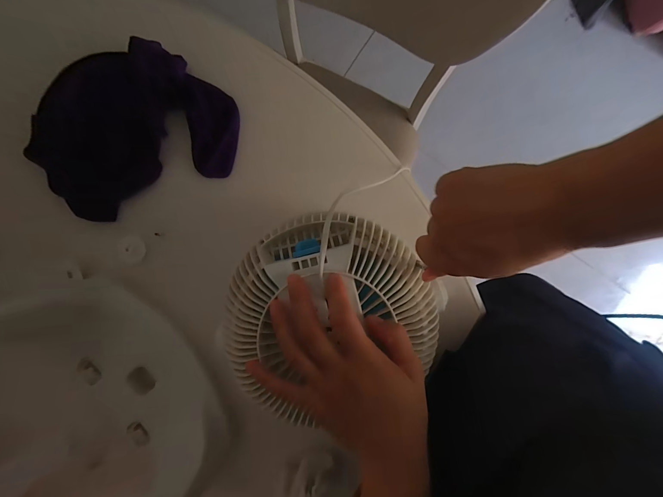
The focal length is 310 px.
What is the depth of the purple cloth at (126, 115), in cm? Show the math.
Endpoints: (32, 162), (221, 89)
True span ≈ 23.9 cm
Span in the image = √((221 - 32)² + (162 - 89)²) = 203 px
Depth = focal length × true span / span in the image = 310 × 23.9 / 203 = 36.5 cm
